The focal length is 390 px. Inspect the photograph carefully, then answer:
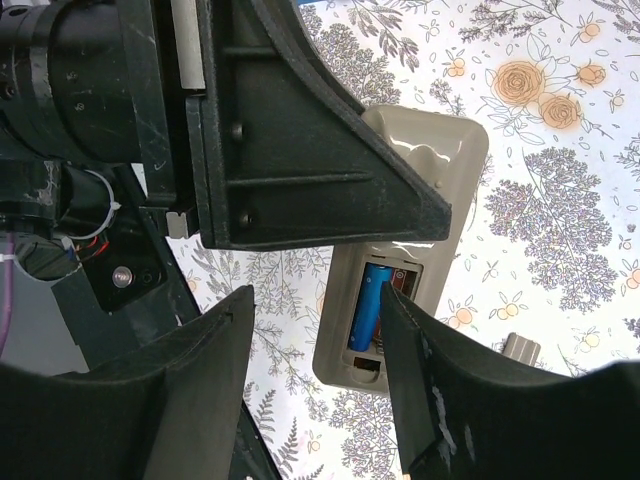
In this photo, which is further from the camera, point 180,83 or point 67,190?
point 67,190

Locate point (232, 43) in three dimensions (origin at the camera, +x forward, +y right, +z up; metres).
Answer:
(0.114, -0.026, 0.059)

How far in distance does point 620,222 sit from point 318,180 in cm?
28.8

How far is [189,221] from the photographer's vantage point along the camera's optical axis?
0.409 feet

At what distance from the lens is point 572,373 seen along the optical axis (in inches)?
11.62

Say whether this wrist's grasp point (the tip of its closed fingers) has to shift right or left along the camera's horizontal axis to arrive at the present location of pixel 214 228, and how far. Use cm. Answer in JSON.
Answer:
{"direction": "left", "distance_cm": 3.3}

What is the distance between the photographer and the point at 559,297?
0.991ft

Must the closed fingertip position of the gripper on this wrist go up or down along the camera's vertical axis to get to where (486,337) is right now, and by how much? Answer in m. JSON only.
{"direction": "down", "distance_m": 0.054}

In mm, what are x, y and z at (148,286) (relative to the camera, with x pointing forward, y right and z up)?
(360, -158, -39)

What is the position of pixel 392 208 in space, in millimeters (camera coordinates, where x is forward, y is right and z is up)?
(138, 25, 13)

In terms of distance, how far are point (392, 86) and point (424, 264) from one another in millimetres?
239

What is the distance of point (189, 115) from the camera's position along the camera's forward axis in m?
0.114

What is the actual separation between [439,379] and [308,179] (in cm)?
7.7

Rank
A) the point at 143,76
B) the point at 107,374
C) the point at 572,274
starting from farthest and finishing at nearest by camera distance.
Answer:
the point at 572,274, the point at 143,76, the point at 107,374

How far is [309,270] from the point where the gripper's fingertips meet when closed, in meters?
0.189

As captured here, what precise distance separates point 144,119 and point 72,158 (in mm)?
52

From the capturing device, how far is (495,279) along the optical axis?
311 mm

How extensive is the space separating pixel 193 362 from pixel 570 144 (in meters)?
0.341

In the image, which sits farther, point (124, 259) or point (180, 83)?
point (124, 259)

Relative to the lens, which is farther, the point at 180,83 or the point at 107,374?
the point at 180,83

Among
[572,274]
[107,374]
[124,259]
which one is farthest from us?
[124,259]

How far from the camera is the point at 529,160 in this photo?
1.037ft

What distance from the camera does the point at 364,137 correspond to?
12.6cm

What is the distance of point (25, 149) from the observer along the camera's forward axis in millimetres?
145

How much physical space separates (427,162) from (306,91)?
49 mm

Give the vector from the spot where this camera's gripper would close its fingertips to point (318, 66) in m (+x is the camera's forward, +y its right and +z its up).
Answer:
(0.001, 0.001, 0.087)

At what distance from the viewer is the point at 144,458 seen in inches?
2.43
